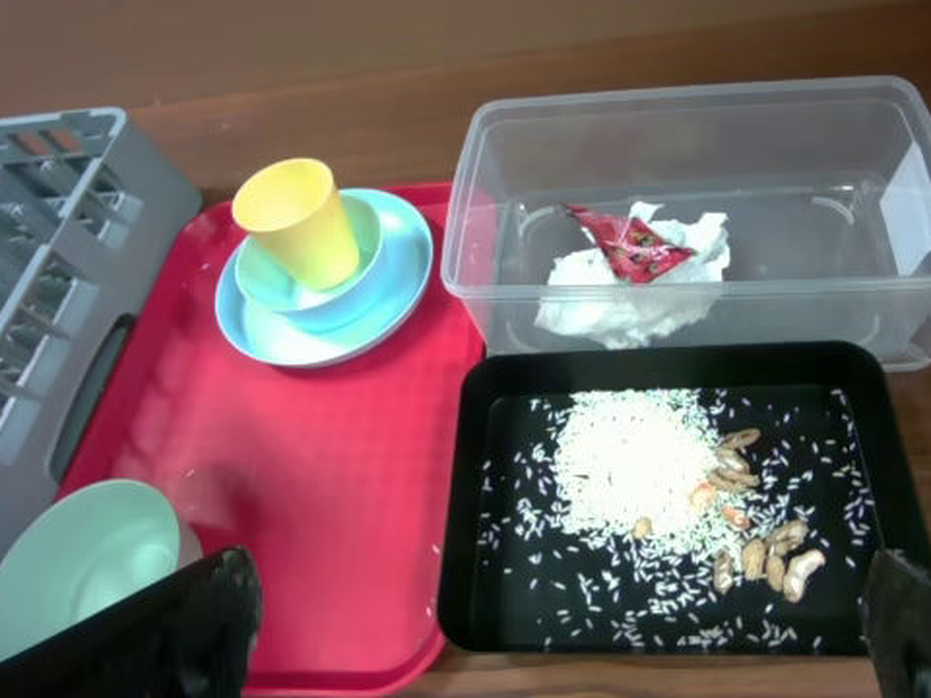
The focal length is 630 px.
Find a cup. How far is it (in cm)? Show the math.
Pixel: (288, 210)
Endpoints: (257, 242), (345, 210)
Size in the image = √((345 - 257)² + (242 - 210)²) = 94 px
Physical size ≈ 6.6 cm
Distance from the camera = focal length × physical size / size in the image = 630 × 6.6 / 94 = 44.2 cm
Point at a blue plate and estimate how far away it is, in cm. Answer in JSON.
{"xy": [258, 330], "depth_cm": 50.8}
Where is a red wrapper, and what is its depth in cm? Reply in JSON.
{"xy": [641, 254], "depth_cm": 44.4}
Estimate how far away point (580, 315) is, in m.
0.408
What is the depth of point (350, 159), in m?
0.622
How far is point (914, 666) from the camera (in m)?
0.082
